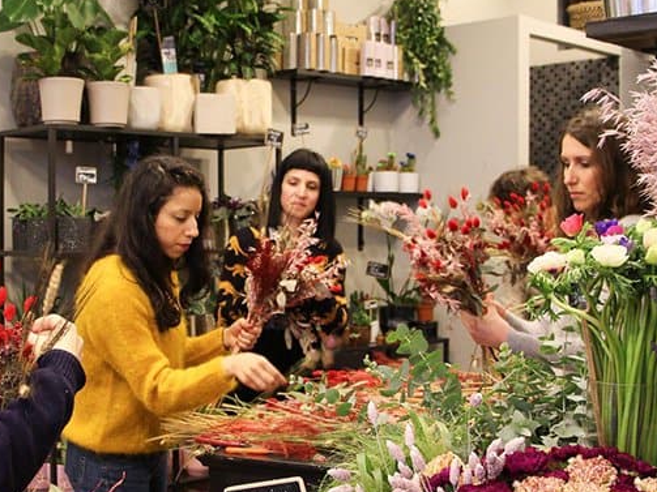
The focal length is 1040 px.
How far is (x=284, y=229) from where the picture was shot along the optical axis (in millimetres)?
3105

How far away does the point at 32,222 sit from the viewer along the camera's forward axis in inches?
169

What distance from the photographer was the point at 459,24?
21.2ft

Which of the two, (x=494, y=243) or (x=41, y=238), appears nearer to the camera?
(x=494, y=243)

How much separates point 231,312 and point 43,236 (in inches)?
52.1

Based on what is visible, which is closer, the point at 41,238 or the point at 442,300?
the point at 442,300

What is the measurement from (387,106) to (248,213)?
1925 millimetres

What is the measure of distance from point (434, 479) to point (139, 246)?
151 cm

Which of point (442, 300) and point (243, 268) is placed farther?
point (243, 268)

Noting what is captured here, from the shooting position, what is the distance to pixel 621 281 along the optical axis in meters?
1.48

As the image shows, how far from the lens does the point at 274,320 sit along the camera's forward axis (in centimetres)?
330

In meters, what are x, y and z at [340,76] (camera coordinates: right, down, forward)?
(0.06, -0.93, 5.75)

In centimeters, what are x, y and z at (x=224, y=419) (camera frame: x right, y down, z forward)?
(-25, 41, 246)

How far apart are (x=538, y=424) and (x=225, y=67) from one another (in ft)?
11.7

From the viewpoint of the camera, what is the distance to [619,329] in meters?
1.55

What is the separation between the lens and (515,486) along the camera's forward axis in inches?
53.8

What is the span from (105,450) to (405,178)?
12.0 feet

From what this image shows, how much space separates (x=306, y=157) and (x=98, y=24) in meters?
1.41

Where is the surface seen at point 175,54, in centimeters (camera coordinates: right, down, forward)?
(-71, -89, 478)

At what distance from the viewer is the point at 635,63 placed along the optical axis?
5.37 meters

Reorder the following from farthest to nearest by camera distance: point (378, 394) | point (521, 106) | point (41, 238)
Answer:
point (521, 106) → point (41, 238) → point (378, 394)

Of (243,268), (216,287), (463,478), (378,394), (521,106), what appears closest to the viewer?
(463,478)

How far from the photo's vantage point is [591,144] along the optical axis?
3025mm
